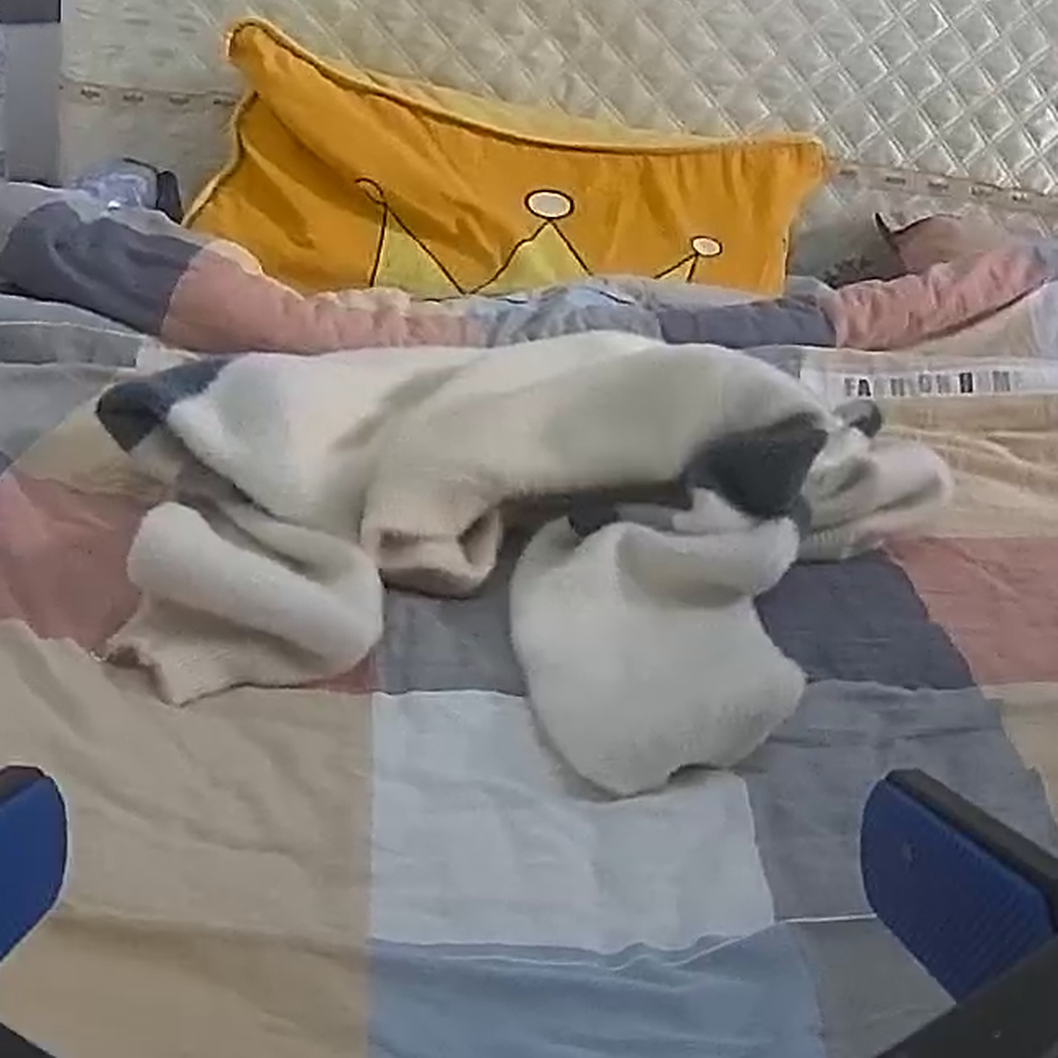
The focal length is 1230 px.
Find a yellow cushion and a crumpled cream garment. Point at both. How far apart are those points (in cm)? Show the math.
Yellow cushion: pixel (505, 178), depth ~ 126.7 cm
Crumpled cream garment: pixel (470, 516), depth ~ 72.4 cm
Offset across the image ~ 34.8 cm
Depth offset = 126.7 - 72.4 = 54.3 cm
Distance = sqrt(offset across the image**2 + depth offset**2) = sqrt(34.8**2 + 54.3**2) = 64.5 cm
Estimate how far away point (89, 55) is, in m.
1.400
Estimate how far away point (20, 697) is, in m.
0.567
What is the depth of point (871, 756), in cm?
58.1
